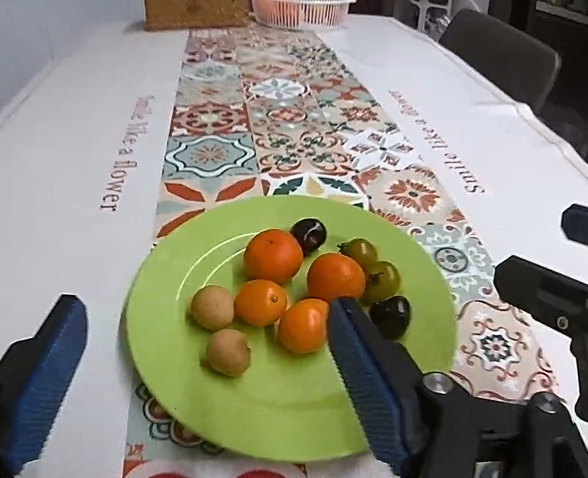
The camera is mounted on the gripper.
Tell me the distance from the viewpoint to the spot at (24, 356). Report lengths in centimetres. Estimated at 7.9 centimetres.
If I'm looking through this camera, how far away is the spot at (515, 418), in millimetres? The spot at (515, 418) sits about 79 millimetres away.
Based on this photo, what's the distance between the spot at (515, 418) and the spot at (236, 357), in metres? Around 0.176 metres.
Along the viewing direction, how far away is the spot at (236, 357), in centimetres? It's roughly 23.1 centimetres from the lens.
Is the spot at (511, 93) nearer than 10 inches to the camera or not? No
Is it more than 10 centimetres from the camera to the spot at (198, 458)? Yes
